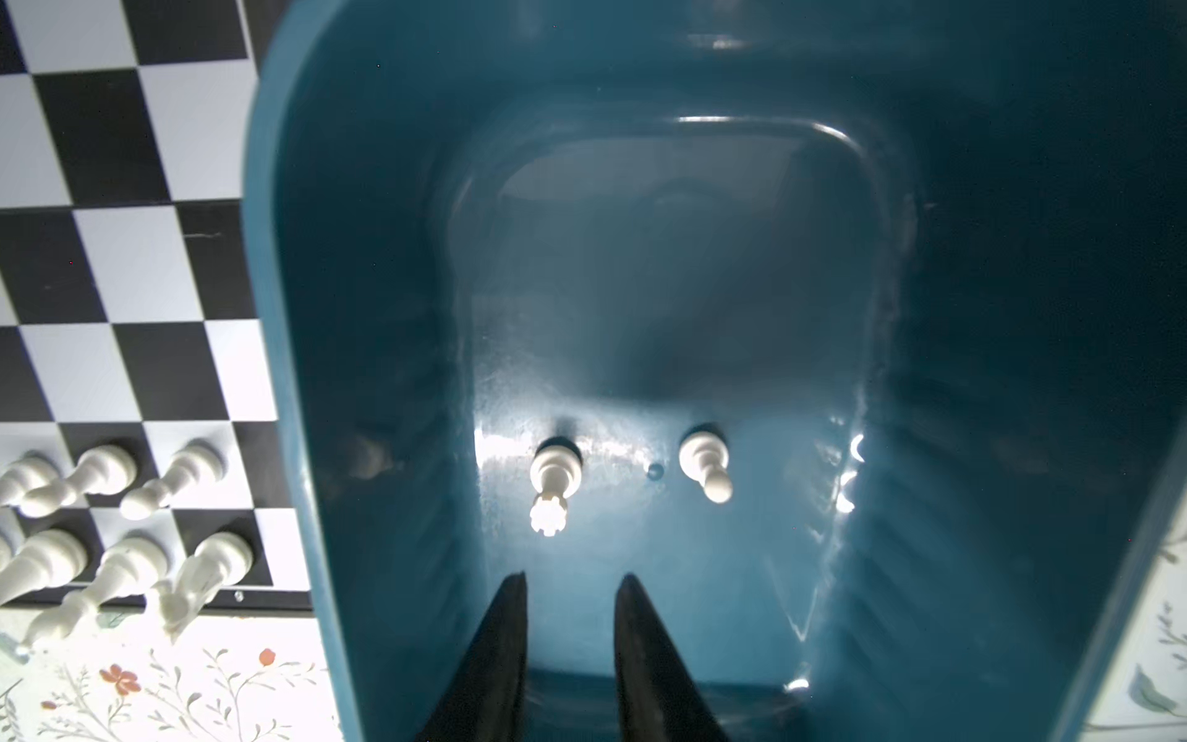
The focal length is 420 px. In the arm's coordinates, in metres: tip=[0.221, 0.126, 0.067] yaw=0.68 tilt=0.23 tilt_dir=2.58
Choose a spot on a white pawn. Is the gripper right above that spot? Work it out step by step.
White pawn: at (195, 467)
Where the gripper would land: (579, 483)
Error right in the picture ≈ -0.127 m
Error up in the picture ≈ 0.006 m
Picture right, in the arm's axes = (cos(yaw), sin(yaw)) = (cos(0.68), sin(0.68)) = (0.778, 0.629)
Picture up, in the arm's axes = (-sin(yaw), cos(yaw)) = (-0.629, 0.778)
Move = error right × picture right + error up × picture up = -0.127 × (0.778, 0.629) + 0.006 × (-0.629, 0.778) = (-0.103, -0.075) m
New position = tip + move = (0.221, 0.126) + (-0.103, -0.075) = (0.118, 0.051) m
Distance to move = √((-0.103)² + (-0.075)²) = 0.127 m
Lined up (within 0.02 m)? 0.127 ≥ 0.02, so no
